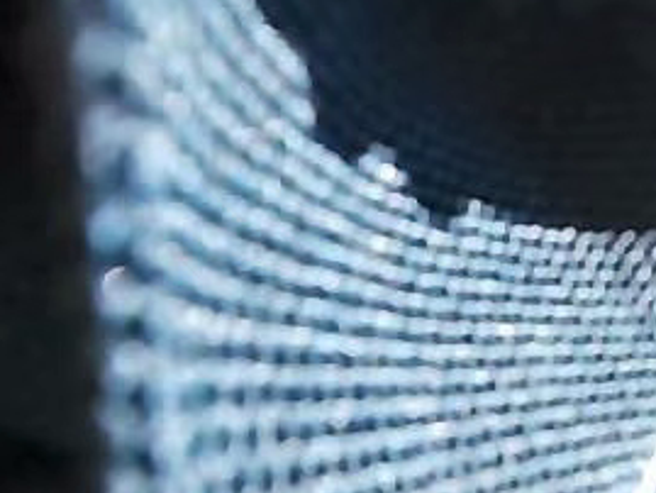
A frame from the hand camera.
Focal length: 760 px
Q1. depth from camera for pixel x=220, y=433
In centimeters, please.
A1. approx. 6.5 cm

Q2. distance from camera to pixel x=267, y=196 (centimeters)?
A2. approx. 6.9 cm

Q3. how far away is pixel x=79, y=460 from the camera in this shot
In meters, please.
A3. approx. 0.058 m

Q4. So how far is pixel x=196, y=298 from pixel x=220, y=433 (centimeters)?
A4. approx. 1.2 cm

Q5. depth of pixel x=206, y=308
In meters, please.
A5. approx. 0.064 m

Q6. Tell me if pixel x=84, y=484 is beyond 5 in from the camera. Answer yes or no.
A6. no

